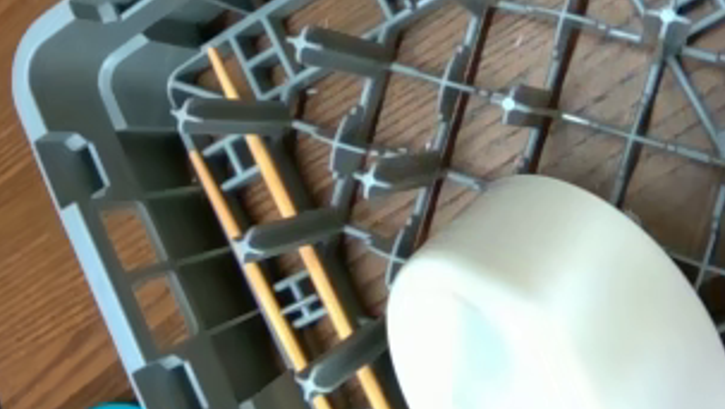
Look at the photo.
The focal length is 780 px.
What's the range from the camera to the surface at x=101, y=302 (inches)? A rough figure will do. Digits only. 11
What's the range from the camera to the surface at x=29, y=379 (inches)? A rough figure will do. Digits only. 17
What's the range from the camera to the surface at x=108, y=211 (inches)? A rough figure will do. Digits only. 12
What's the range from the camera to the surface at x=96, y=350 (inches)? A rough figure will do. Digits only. 16
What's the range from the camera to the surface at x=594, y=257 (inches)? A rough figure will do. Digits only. 9
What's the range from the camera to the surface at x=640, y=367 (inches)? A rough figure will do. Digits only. 8
